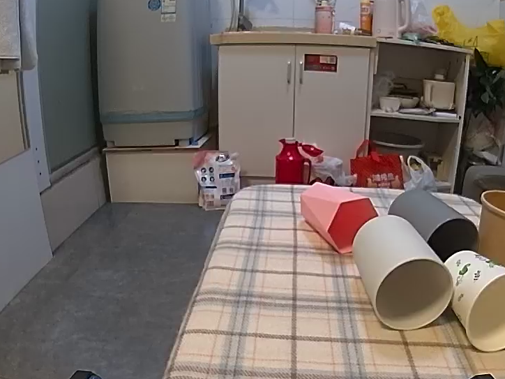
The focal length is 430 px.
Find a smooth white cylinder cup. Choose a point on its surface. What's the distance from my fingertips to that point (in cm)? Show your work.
Where the fingertips would meet: at (281, 366), depth ≈ 13.1 cm
Smooth white cylinder cup: at (408, 285), depth ≈ 35.1 cm
Ahead = object depth - fingertip depth = 35.1 - 13.1 = 22.0 cm
Right of the fingertips ≈ 10.7 cm
Down from the fingertips ≈ -0.9 cm
Total distance = √(ahead² + right² + down²) = √(22.0² + 10.7² + (-0.9)²) = 24.5 cm
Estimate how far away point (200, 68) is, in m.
1.85
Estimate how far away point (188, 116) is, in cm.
185.1
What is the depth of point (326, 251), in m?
0.49
